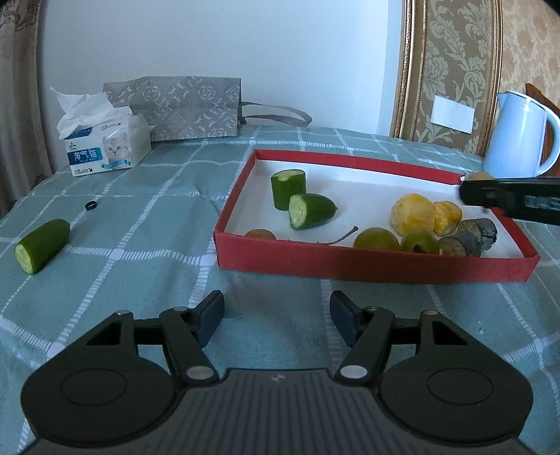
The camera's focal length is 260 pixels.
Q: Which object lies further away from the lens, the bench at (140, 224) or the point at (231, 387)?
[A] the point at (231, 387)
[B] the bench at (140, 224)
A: B
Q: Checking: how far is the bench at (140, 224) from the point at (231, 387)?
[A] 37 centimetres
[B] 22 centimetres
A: B
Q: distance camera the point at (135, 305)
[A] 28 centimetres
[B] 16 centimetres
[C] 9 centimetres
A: B
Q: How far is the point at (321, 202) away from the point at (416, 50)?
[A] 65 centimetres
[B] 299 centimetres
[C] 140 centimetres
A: A
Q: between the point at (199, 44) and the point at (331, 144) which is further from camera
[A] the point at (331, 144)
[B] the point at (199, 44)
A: B
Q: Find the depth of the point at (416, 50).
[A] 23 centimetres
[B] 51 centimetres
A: B
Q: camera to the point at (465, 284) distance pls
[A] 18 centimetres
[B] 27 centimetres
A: A
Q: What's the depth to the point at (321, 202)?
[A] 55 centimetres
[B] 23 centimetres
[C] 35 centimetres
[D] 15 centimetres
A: B
